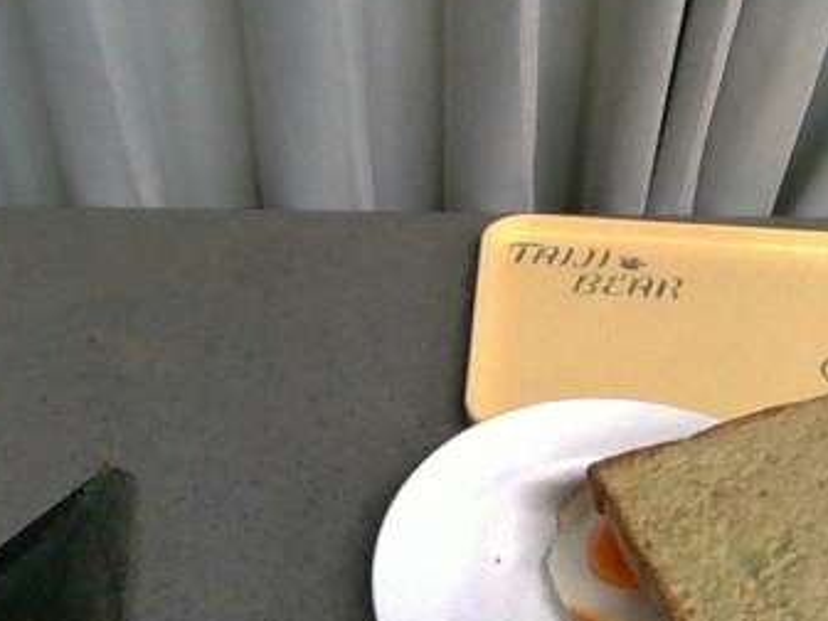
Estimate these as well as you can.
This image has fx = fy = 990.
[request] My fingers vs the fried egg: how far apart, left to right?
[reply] Best guess: 5.3 centimetres to the right.
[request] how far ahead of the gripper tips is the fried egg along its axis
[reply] 18.8 centimetres from the fingertips.
